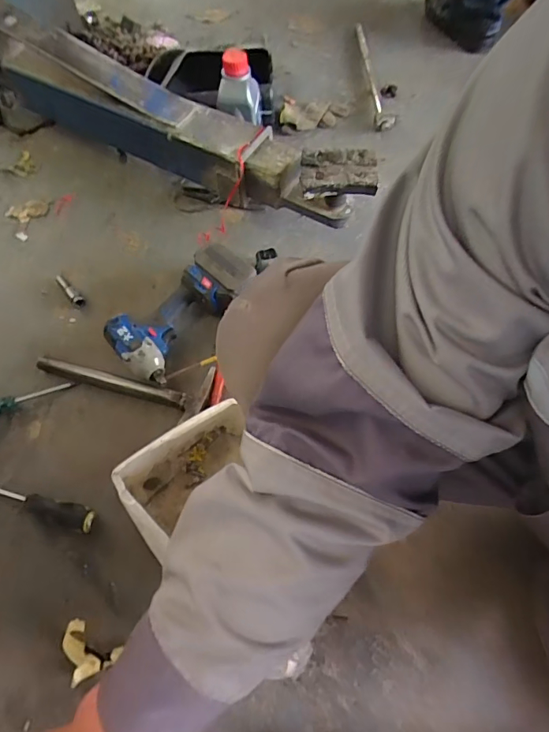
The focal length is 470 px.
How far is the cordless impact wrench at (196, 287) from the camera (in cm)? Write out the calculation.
Opposite edges: (226, 247), (124, 364)
True size across the view ≈ 26.0 cm
Size in the image = √((226 - 124)² + (364 - 247)²) = 155 px
Depth = focal length · true size / size in the image = 470 · 26.0 / 155 = 78.8 cm
